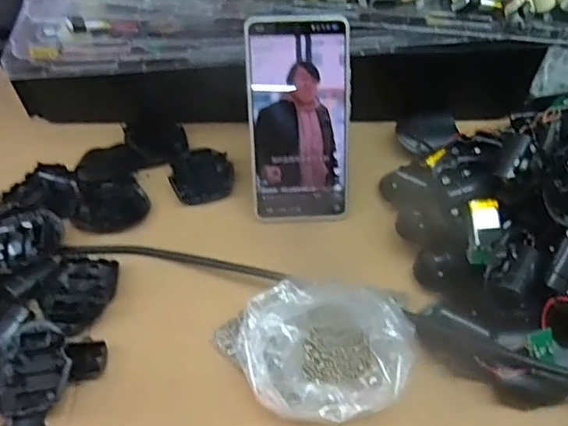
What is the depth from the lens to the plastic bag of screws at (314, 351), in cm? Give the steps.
Edges: (212, 341), (416, 341)
Physical size parallel to the image plane ≈ 13.6 cm
Size in the image = 416 − 212 = 204 px
Focal length ≈ 560 px
Depth = focal length × physical size / size in the image = 560 × 13.6 / 204 = 37.3 cm
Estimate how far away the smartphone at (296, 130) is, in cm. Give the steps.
Edges: (296, 16), (304, 218)
Physical size parallel to the image plane ≈ 16.1 cm
Size in the image = √((304 − 296)² + (218 − 16)²) = 202 px
Depth = focal length × physical size / size in the image = 560 × 16.1 / 202 = 44.6 cm
